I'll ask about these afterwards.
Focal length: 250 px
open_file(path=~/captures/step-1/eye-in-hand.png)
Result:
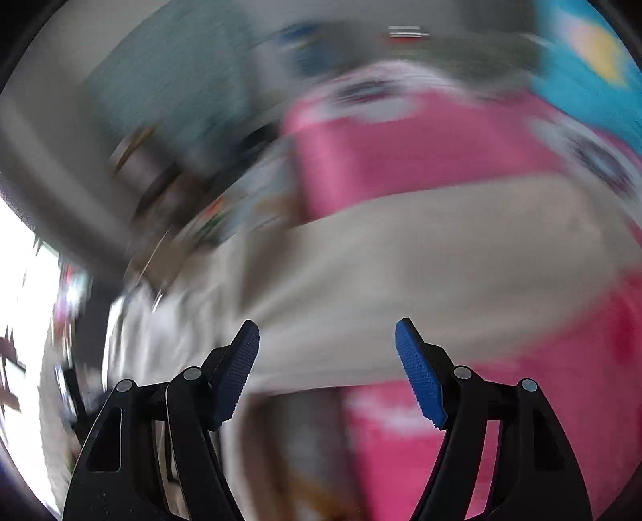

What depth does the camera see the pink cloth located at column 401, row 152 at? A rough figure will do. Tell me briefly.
0.26 meters, roughly.

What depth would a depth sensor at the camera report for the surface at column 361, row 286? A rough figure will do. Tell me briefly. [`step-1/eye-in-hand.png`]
Roughly 0.19 meters.

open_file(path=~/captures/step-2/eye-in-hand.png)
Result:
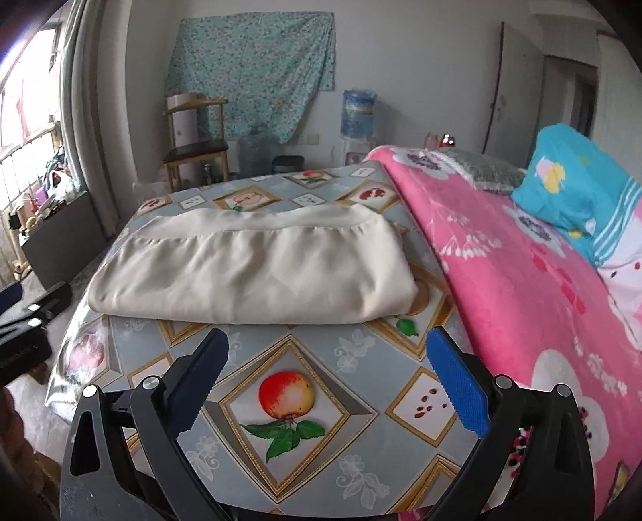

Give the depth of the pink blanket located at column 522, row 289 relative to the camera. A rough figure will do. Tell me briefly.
The depth is 0.30 meters.

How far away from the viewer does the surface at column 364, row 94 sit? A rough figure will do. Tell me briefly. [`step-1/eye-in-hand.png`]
It's 0.37 meters away.

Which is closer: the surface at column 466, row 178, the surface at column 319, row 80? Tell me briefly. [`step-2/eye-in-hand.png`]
The surface at column 466, row 178 sits closer.

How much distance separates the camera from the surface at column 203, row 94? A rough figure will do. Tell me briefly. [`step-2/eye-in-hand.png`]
It's roughly 1.42 meters from the lens.

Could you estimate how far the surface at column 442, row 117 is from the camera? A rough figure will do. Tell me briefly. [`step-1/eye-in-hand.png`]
Somewhere near 0.27 meters.

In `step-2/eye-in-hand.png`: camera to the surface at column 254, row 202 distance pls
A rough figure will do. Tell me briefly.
About 0.54 meters.

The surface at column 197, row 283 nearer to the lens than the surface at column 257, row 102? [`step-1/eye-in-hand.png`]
Yes

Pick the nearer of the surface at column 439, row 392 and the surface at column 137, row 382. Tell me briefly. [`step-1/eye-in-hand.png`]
The nearer one is the surface at column 439, row 392.

